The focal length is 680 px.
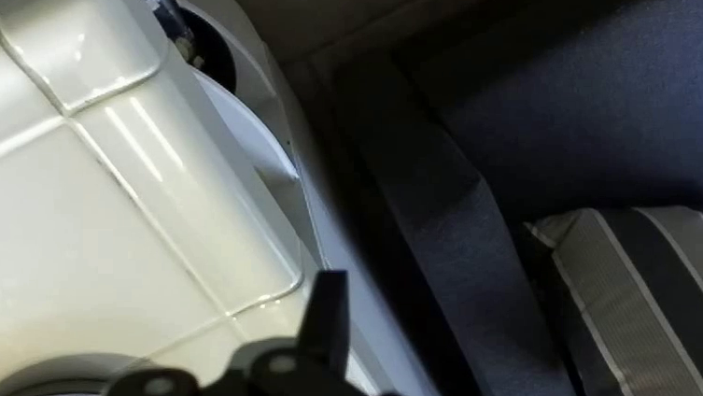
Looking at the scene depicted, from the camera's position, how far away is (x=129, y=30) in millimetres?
315

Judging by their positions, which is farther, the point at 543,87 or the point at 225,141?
the point at 543,87

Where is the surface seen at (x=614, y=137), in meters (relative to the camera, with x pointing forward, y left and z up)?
(0.843, -0.331, 0.076)

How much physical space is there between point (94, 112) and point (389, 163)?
519 mm

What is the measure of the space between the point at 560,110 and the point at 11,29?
64.9cm

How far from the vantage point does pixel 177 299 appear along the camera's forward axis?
0.382m

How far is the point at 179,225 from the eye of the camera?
0.360m

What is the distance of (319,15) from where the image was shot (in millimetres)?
930

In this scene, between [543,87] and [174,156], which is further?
[543,87]

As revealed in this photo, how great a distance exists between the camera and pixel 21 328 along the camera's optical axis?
379 mm

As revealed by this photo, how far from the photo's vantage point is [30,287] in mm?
367

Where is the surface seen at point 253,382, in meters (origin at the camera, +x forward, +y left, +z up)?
(0.111, 0.016, -0.030)

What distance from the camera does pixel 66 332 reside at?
0.384 m

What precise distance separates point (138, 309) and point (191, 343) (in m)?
0.036

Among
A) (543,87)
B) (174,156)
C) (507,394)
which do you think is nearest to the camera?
(174,156)

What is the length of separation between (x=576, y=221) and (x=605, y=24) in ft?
0.950

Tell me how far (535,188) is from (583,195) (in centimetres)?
7.0

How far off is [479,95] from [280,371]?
716mm

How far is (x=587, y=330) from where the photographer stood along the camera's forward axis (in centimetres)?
91.8

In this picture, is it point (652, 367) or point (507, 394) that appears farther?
point (507, 394)

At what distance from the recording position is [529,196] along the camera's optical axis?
0.866 metres

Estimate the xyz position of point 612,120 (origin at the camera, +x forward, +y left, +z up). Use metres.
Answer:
(0.832, -0.324, 0.097)

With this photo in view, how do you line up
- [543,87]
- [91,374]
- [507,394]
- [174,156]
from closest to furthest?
[174,156] < [91,374] < [543,87] < [507,394]
